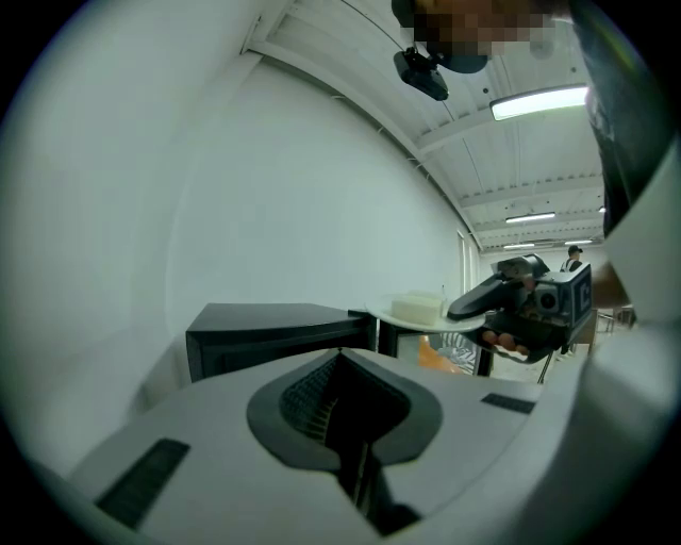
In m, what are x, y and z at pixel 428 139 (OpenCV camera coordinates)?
(1.014, -1.530, 1.414)

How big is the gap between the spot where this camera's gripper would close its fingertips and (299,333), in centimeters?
17.7

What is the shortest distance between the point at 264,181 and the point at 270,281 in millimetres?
497

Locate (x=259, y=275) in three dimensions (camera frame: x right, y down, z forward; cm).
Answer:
(-36.2, 1.5, 66.9)

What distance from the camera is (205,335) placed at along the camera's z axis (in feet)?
0.560

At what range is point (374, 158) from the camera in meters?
1.271

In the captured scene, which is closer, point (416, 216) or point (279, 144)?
point (279, 144)

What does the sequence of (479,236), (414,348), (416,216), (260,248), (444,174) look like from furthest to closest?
(479,236) > (444,174) > (416,216) > (260,248) > (414,348)

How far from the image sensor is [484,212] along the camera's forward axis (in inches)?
114.22

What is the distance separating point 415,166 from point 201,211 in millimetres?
2339

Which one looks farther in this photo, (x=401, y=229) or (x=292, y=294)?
(x=401, y=229)

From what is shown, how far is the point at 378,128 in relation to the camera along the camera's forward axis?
1358 mm

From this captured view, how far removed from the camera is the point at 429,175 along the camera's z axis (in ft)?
6.496

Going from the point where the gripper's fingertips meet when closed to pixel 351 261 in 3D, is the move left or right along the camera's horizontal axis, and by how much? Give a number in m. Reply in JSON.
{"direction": "right", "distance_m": 0.062}

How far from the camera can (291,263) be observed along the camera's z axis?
768mm

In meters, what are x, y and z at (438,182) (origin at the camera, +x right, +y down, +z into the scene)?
(1.498, -1.364, 2.045)

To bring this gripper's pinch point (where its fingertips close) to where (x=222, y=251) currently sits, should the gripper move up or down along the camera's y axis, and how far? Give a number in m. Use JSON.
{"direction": "up", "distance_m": 0.137}

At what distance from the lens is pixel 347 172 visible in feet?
3.437

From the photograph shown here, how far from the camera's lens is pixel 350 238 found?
1.024 meters

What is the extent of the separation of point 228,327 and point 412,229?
5.690 ft

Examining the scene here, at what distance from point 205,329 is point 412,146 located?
2244mm

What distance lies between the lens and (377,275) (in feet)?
3.839

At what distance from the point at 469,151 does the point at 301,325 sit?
2.757m

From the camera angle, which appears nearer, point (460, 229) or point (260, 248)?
point (260, 248)

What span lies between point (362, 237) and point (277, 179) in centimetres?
64.7

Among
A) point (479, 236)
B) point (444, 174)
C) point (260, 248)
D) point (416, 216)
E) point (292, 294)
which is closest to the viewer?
point (260, 248)

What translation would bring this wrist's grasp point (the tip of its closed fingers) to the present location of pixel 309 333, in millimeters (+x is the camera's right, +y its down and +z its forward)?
(-64, 57, 162)
